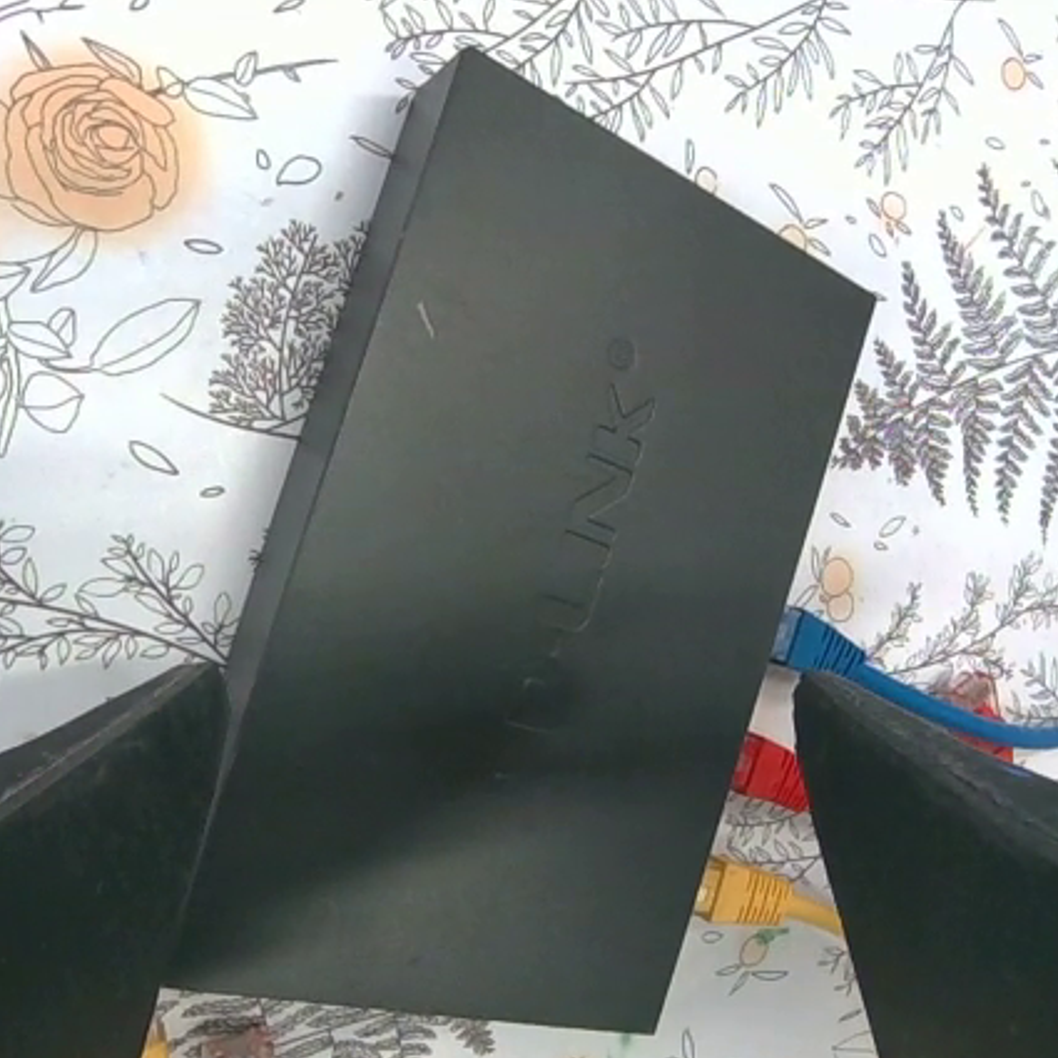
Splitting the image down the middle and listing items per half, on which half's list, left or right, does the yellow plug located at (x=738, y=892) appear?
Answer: Right
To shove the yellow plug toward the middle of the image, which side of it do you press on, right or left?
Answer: Right
